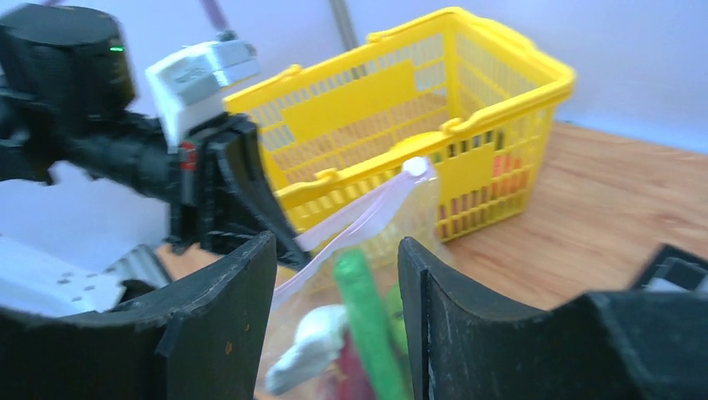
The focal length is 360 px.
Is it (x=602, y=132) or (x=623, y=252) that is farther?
(x=602, y=132)

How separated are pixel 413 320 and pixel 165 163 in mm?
211

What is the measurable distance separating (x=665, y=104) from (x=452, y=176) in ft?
1.325

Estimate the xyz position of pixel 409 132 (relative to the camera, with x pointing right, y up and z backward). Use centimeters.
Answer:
(11.9, 13.3, -72.4)

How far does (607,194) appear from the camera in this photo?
54.6 centimetres

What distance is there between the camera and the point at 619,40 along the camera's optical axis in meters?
0.549

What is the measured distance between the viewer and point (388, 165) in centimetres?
39.5

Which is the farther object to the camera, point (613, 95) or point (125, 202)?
point (125, 202)

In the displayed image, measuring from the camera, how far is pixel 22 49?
204 mm

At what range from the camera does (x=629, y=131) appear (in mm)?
624

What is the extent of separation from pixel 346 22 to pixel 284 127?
0.451 m

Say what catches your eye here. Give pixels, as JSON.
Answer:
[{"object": "zipper", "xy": [367, 212]}]

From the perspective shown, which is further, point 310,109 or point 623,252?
point 310,109

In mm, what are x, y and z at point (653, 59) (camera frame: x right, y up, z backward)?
(456, 209, -534)

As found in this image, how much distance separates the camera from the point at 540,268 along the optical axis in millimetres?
498

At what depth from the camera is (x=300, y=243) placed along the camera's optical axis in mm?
285

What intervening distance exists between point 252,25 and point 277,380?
0.768m

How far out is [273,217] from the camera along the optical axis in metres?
0.272
